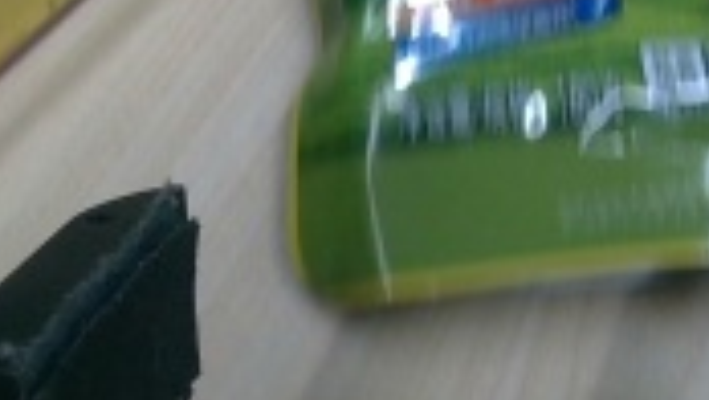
Input: Tell me if the surface at (6, 144) is nearer to the camera than 11 cm.
A) Yes
B) No
Output: B
Input: Less than 9 cm between the lens and the surface at (205, 87)?
A) No
B) Yes
Output: A
Input: The surface at (433, 357) and the surface at (160, 30): which of them is farther from the lens?
A) the surface at (160, 30)
B) the surface at (433, 357)
Output: A
Input: The surface at (389, 365): more than 8 cm from the lens or not?
A) Yes
B) No
Output: A
Input: Which is the more faraway one, the surface at (666, 165) or the surface at (91, 63)?
A) the surface at (666, 165)
B) the surface at (91, 63)
Output: B
Input: What distance is there between the surface at (91, 63) and the surface at (160, 30)?
A) 2.8 cm
B) 1.3 cm
Output: B
